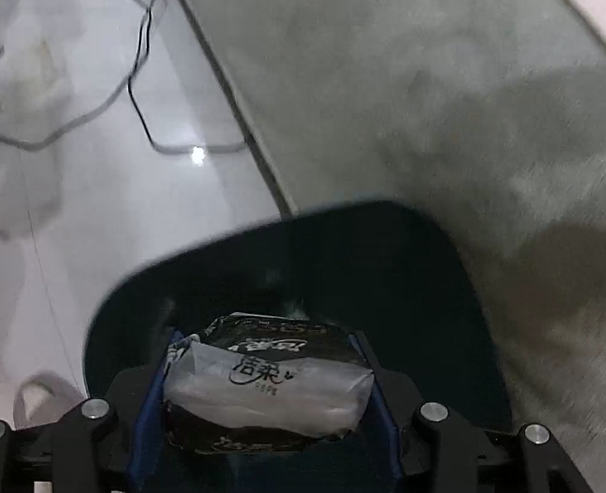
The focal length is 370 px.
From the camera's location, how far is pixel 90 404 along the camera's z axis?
0.228ft

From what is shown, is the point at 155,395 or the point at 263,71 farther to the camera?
the point at 263,71

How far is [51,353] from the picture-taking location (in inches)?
14.75

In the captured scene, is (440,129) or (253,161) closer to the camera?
(440,129)

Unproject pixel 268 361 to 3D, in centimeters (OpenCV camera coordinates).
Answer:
(-0.8, 2.9, 9.1)

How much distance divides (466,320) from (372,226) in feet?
0.266

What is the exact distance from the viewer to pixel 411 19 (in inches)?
6.68

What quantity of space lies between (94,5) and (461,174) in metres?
0.741

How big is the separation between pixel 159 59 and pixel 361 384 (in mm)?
610

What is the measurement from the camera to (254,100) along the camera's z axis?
378mm

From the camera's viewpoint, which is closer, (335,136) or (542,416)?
(542,416)

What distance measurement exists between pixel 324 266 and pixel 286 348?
0.105m

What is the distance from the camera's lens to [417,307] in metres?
0.209

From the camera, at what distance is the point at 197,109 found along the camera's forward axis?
51.7 cm

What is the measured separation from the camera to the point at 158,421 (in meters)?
0.081

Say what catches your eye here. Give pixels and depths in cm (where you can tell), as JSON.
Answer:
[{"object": "black-and-clear crumpled tissue packet", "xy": [266, 384]}, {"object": "grey bed", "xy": [418, 42], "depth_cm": 17.1}, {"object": "dark teal plastic bin", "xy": [418, 266], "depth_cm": 21.3}]

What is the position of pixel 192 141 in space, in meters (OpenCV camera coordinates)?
(-0.156, -0.150, 0.500)

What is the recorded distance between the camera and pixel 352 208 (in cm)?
20.7
